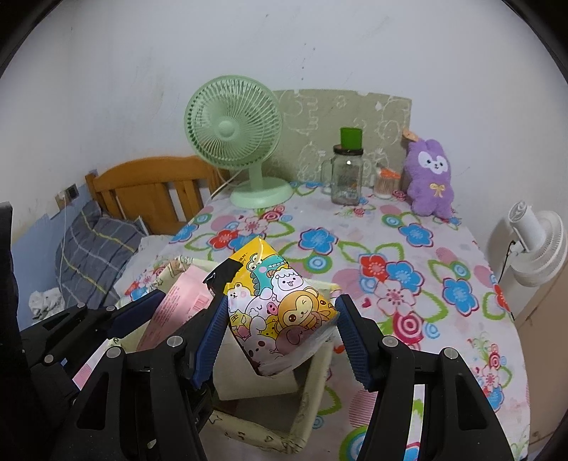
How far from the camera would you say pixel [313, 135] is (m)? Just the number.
0.564
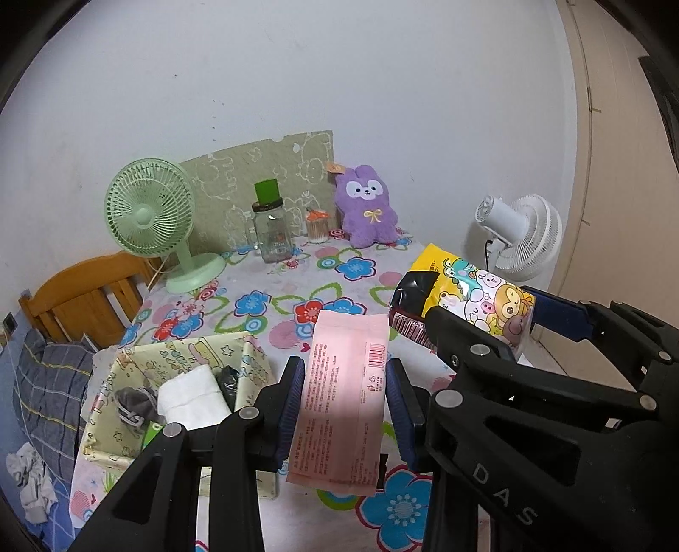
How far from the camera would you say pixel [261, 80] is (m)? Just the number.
0.454
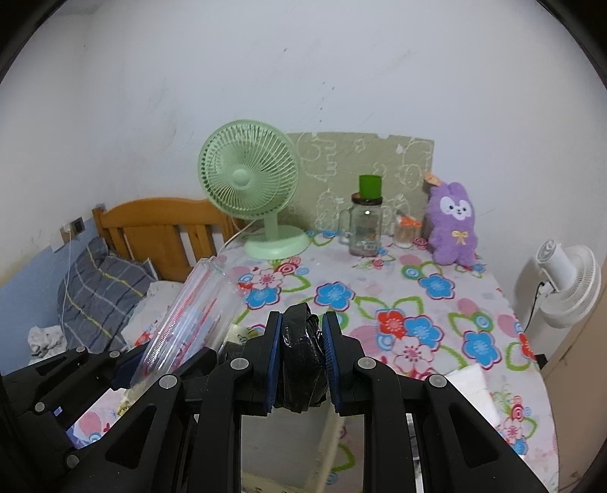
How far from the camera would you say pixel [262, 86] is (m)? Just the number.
0.505
